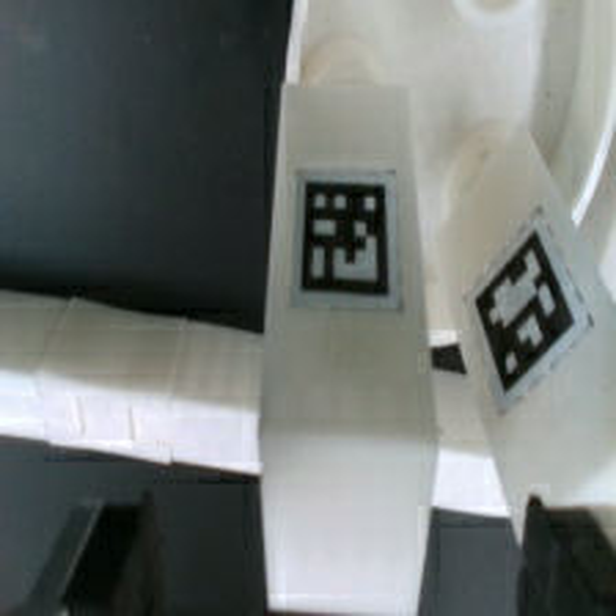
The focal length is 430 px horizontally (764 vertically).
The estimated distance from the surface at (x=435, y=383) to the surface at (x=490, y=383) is 7.4 cm.
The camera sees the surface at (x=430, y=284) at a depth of 17.4 cm.
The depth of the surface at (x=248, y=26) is 15.4 cm.
